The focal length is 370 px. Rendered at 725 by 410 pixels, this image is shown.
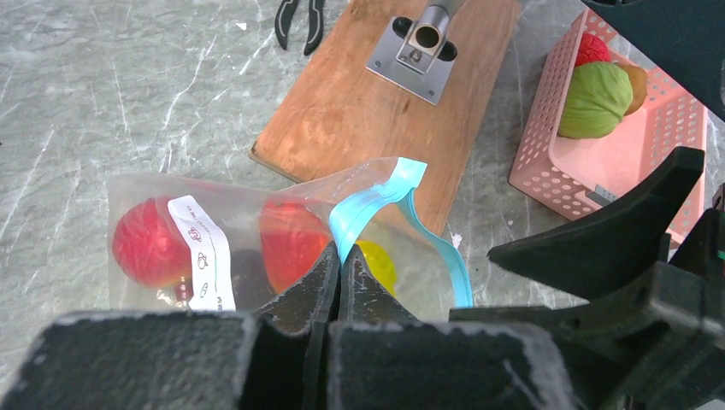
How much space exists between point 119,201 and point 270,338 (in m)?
0.367

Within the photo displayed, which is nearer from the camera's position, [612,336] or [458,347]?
[458,347]

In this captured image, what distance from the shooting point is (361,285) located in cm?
9.7

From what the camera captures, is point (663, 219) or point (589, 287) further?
point (589, 287)

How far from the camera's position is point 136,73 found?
38.0cm

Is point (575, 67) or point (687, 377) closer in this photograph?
point (687, 377)

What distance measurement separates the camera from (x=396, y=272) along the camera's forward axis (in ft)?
1.266

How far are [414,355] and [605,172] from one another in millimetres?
596

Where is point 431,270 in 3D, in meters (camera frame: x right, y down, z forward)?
(0.076, 0.068, 0.399)

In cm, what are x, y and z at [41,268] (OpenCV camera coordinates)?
(-26.7, 5.1, 30.4)

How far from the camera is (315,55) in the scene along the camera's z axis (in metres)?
0.435

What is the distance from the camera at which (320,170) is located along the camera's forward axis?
0.388 meters

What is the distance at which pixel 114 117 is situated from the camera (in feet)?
1.181

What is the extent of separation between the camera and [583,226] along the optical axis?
199mm

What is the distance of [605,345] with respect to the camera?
0.133 metres

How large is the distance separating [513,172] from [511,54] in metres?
0.209

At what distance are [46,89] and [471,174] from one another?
45.7cm
